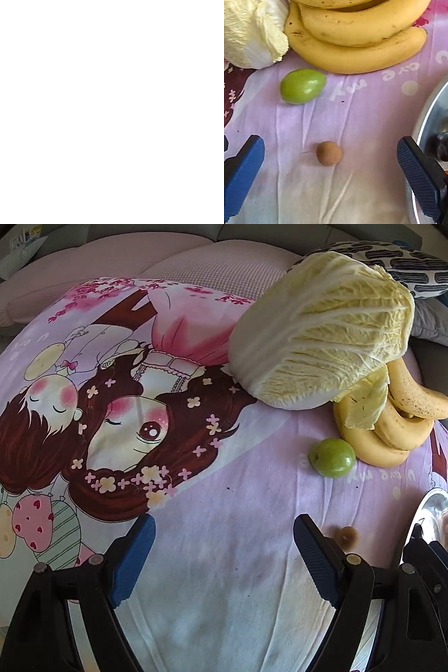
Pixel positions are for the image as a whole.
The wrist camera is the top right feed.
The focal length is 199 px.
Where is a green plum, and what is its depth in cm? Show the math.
Position in the image: (303, 85)
Opposite edges: (279, 86), (324, 86)
Size in pixels = 324 − 279 = 45 px
Physical size ≈ 5.1 cm
Depth = focal length × physical size / size in pixels = 199 × 5.1 / 45 = 22.6 cm
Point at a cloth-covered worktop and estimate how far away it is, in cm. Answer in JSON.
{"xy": [358, 204], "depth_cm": 16.7}
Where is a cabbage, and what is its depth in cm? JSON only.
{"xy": [235, 7], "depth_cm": 15.8}
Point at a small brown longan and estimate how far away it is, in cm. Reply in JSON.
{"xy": [329, 153], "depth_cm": 18.6}
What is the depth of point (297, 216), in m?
0.176
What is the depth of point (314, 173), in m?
0.195
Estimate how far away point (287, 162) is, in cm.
20.8
